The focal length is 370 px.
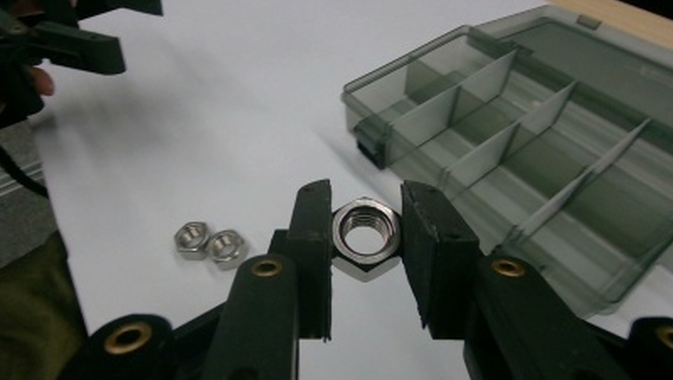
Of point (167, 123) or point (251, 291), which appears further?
point (167, 123)

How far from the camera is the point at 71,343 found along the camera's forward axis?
0.24 metres

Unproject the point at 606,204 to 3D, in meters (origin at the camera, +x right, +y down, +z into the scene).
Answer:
(0.153, 0.008, 0.205)

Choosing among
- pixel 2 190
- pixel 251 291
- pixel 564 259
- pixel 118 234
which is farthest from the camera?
pixel 2 190

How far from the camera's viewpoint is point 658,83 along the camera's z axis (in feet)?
0.97

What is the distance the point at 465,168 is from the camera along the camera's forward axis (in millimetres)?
221

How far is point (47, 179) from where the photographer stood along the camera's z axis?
273 millimetres

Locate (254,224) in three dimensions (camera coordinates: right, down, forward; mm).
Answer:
(-54, 23, 241)

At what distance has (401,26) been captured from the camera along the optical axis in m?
0.38

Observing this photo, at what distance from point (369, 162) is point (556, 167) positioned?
0.12 metres

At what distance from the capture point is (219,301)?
21.0cm

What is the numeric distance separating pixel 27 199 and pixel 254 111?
1.09m

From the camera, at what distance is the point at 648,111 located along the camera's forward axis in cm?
27.8

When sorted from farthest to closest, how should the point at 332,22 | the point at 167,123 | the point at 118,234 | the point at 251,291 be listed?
the point at 332,22, the point at 167,123, the point at 118,234, the point at 251,291

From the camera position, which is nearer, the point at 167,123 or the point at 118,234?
the point at 118,234

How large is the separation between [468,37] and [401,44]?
0.249ft

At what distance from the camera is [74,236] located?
241mm

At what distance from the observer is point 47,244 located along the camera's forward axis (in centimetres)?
31.4

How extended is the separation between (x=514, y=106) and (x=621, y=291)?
6.87 inches

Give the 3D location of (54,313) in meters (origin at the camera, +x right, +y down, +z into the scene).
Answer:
(-0.198, 0.087, 0.254)

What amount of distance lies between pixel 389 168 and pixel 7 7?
270mm

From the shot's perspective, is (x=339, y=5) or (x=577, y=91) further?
(x=339, y=5)

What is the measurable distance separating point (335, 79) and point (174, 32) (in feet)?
0.64
